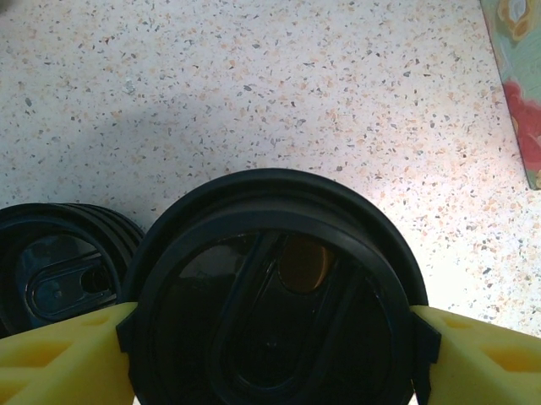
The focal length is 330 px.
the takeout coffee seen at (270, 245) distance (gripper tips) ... 3 centimeters
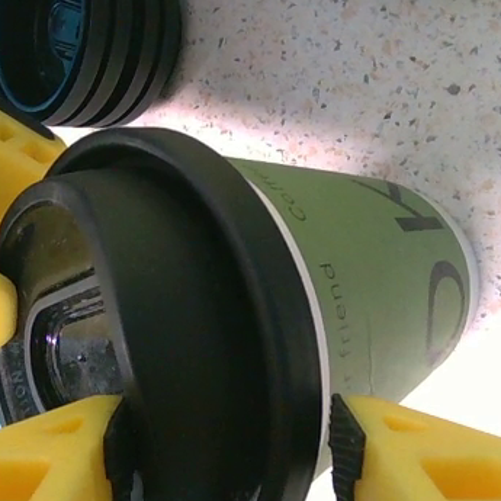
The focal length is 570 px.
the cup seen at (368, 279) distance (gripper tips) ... 4 centimeters
